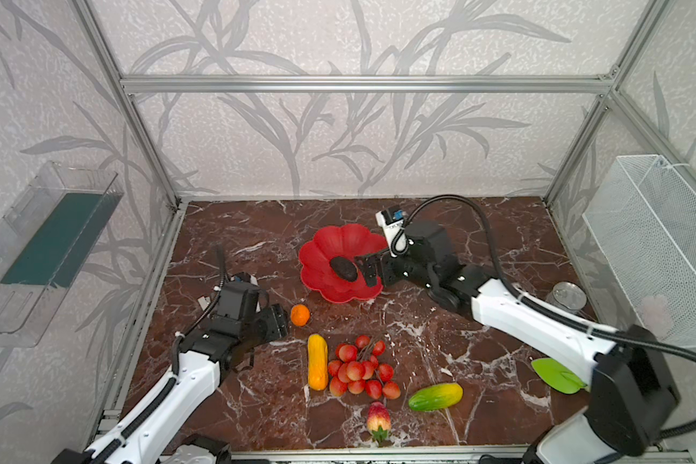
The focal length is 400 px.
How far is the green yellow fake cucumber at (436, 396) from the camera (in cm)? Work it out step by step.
Edges: (408, 402), (463, 391)
Physical span: about 11.9 cm
Span in the image = sqrt((463 - 408)^2 + (402 - 391)^2) = 56 px
Distance from the camera = focal length * physical span / span in the image = 400 * 11.9 / 56 = 85.0 cm
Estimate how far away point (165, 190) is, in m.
1.232
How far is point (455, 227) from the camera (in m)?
1.177
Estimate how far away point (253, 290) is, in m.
0.675
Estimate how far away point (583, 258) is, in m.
1.133
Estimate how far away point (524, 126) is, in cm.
109.8
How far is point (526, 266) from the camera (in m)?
1.085
